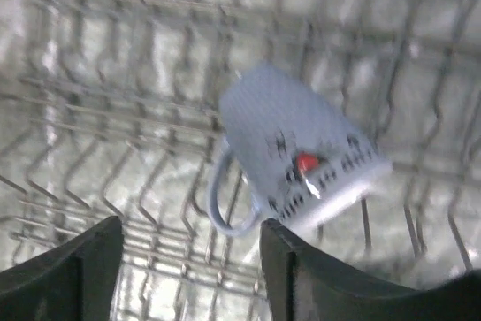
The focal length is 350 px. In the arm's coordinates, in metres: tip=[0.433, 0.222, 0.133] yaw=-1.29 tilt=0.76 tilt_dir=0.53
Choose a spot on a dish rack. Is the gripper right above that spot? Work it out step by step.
Dish rack: pixel (120, 72)
Going straight down, the gripper lands at: (235, 182)
Error right in the image ~ -0.089 m
Error up in the image ~ 0.082 m
Image right, in the arm's axes = (cos(yaw), sin(yaw)) = (cos(-1.29), sin(-1.29)) = (0.277, -0.961)
Image up, in the arm's axes = (-sin(yaw), cos(yaw)) = (0.961, 0.277)
Move = error right * image right + error up * image up = -0.089 * (0.277, -0.961) + 0.082 * (0.961, 0.277) = (0.054, 0.108) m
Target = tip + move = (0.433, 0.222) + (0.054, 0.108) = (0.487, 0.330) m
Length of the move = sqrt(0.054**2 + 0.108**2) = 0.121 m
Lined up (within 0.02 m)? 0.121 >= 0.02, so no
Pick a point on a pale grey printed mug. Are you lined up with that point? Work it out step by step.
Pale grey printed mug: pixel (309, 163)
Going straight down, the gripper lands at: (235, 182)
Error right in the image ~ 0.047 m
Error up in the image ~ 0.023 m
Image right, in the arm's axes = (cos(yaw), sin(yaw)) = (cos(-1.29), sin(-1.29)) = (0.277, -0.961)
Image up, in the arm's axes = (-sin(yaw), cos(yaw)) = (0.961, 0.277)
Move = error right * image right + error up * image up = 0.047 * (0.277, -0.961) + 0.023 * (0.961, 0.277) = (0.035, -0.039) m
Target = tip + move = (0.433, 0.222) + (0.035, -0.039) = (0.468, 0.183) m
Length of the move = sqrt(0.035**2 + (-0.039)**2) = 0.052 m
Lined up (within 0.02 m)? 0.052 >= 0.02, so no
